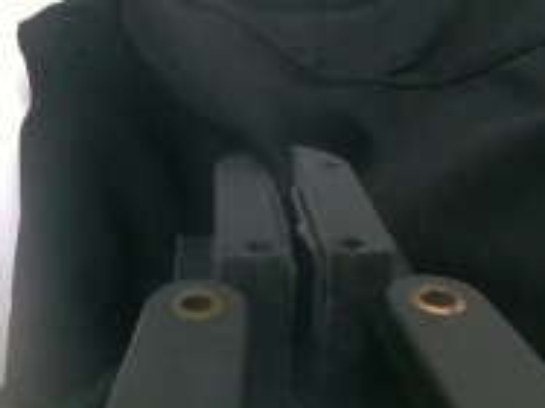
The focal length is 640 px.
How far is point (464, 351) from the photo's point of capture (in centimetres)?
6.6

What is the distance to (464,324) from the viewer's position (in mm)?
70

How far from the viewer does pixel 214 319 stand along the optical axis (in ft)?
0.23

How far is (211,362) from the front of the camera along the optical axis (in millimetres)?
64

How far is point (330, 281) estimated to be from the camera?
0.08 meters

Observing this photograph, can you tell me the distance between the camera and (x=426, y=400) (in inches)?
2.52
